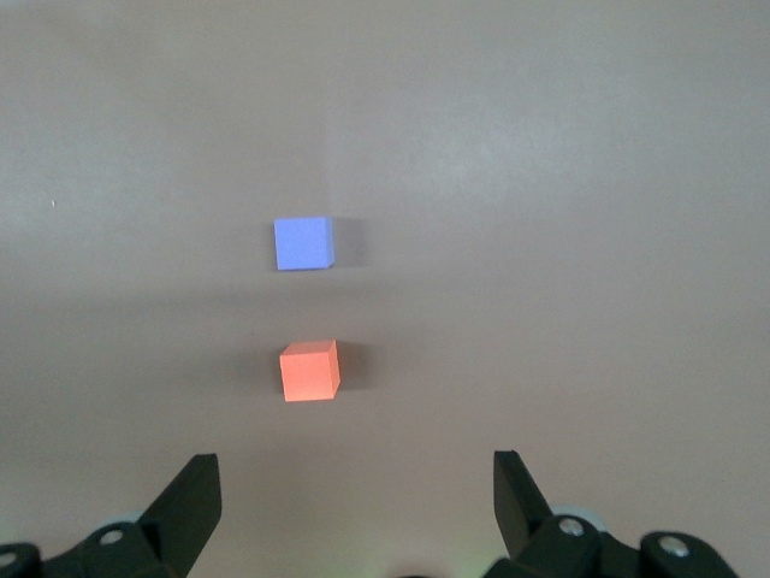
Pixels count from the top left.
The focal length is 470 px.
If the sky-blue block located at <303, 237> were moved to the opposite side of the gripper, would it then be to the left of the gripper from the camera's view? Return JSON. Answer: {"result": "no"}
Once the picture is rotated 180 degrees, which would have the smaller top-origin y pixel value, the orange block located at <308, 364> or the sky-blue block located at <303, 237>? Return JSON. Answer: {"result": "the orange block"}
